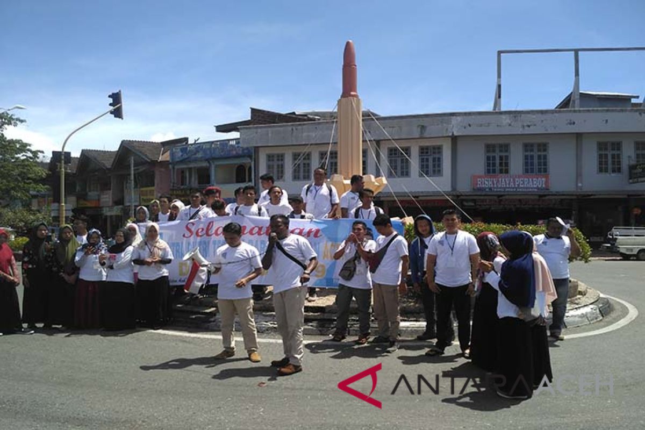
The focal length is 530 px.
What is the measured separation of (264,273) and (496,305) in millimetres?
2697

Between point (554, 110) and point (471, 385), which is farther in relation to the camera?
point (554, 110)

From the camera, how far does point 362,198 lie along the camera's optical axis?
8547mm

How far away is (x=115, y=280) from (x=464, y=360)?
5.25 m

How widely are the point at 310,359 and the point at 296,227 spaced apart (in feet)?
8.89

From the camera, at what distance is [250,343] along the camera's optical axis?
20.8 ft

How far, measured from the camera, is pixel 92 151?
154ft

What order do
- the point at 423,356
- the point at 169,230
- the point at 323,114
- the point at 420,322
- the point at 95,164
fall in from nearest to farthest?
the point at 423,356 < the point at 420,322 < the point at 169,230 < the point at 323,114 < the point at 95,164

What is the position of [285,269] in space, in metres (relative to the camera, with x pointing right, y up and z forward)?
(-0.42, -0.61, 5.95)

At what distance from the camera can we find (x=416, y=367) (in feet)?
19.7

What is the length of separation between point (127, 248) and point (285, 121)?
2839 centimetres

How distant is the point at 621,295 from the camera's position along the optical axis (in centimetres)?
1148

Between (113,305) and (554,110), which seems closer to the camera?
(113,305)

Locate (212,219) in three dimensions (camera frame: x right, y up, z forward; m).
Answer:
(-1.89, -0.07, 8.98)

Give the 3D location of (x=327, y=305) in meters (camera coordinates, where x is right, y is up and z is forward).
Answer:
(0.08, -1.42, 8.30)

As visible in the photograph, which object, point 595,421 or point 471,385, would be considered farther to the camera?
point 471,385

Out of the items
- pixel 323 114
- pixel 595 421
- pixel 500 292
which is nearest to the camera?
pixel 595 421

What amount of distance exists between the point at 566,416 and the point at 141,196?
4031 centimetres

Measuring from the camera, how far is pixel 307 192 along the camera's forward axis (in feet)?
31.8

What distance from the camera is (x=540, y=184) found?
2775 centimetres

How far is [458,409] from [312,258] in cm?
227

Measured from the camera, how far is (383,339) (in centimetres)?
696

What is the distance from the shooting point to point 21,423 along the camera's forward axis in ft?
14.3
